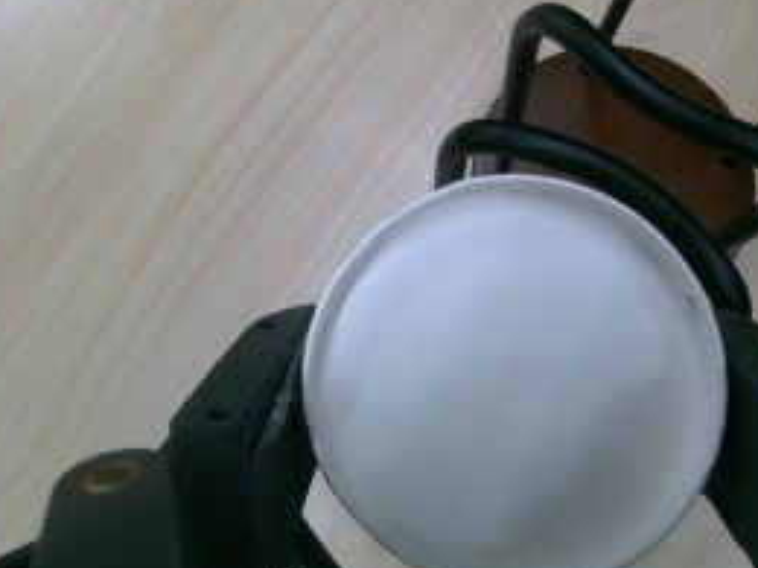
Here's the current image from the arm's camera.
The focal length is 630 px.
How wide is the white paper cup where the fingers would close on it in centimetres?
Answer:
approx. 5.3 cm
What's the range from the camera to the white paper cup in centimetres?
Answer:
approx. 8.1 cm
